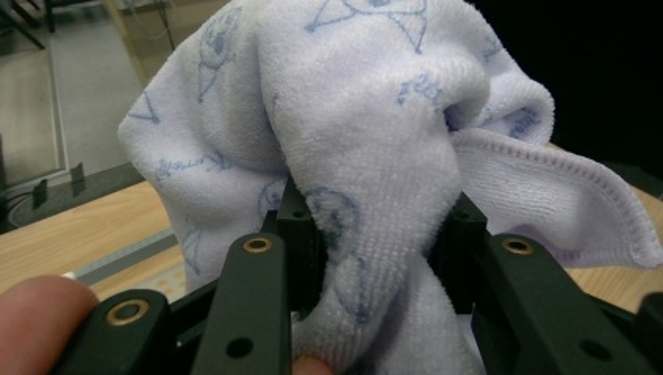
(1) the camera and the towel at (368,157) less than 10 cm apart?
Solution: yep
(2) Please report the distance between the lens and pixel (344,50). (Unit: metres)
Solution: 0.078 m
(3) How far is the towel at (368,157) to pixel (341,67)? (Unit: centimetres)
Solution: 2.2 cm
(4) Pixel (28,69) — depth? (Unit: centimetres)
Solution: 207.0 cm
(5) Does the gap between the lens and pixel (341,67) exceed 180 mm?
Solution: nope
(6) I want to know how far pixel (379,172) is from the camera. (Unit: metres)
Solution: 0.075 m
